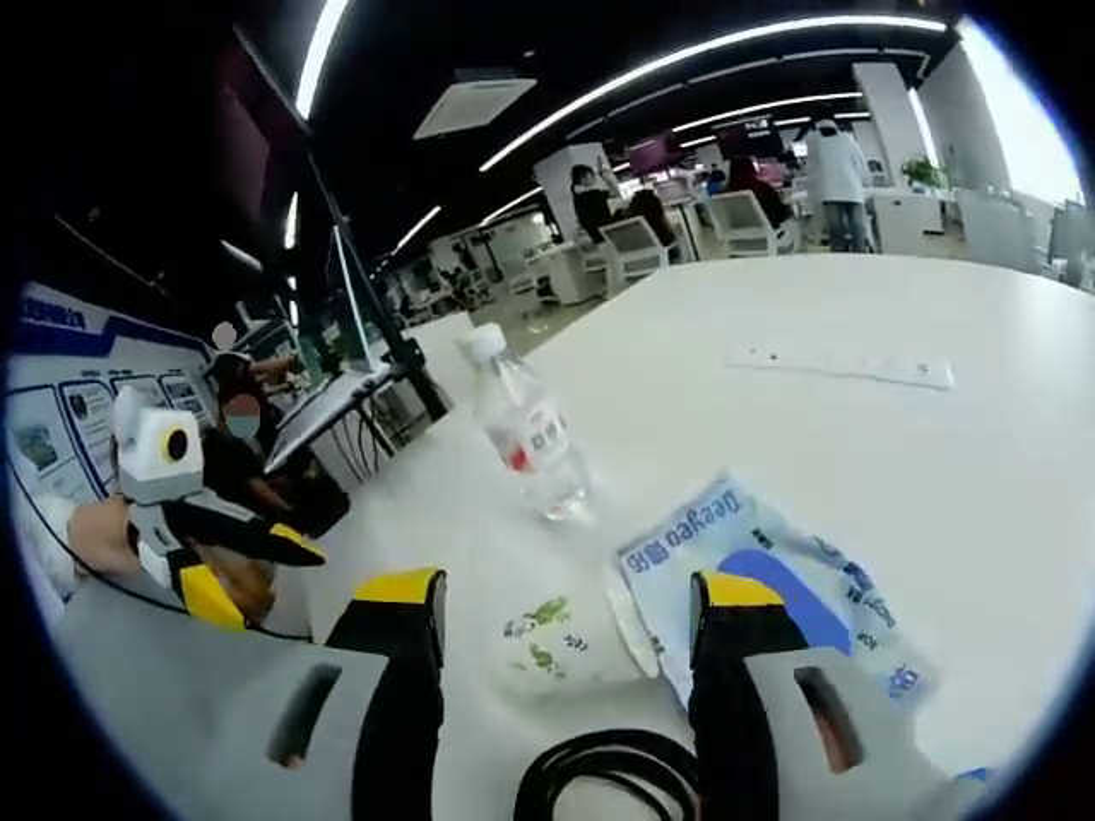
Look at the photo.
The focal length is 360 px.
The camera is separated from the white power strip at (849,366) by 31 cm.
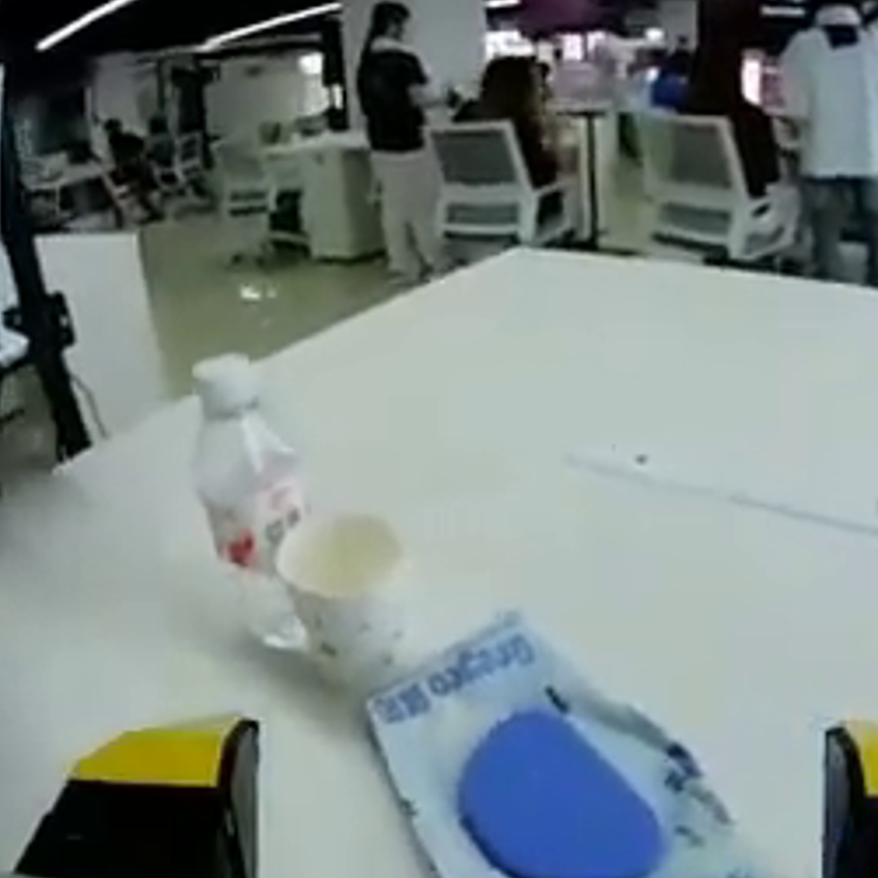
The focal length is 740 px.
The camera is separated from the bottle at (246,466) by 37 cm.
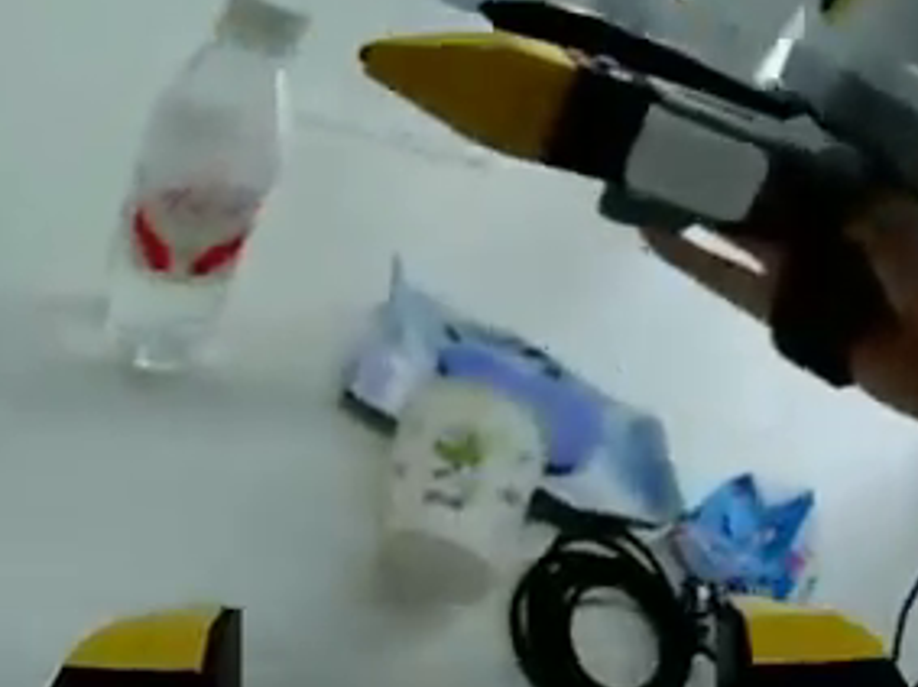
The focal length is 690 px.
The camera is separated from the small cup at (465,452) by 28 cm.
